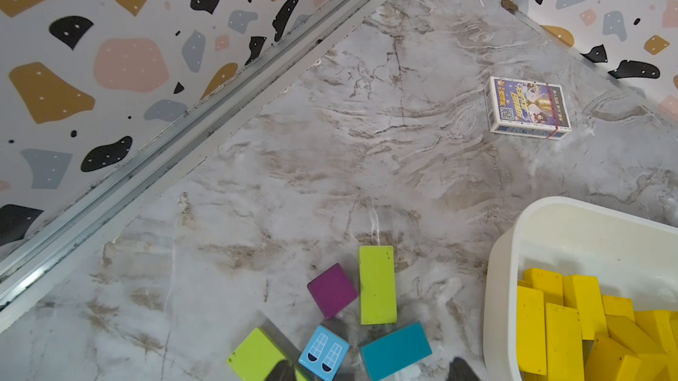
the white tub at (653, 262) distance along gripper axis: 17.0 centimeters.
left or right from the jaws to the white tub: Right.
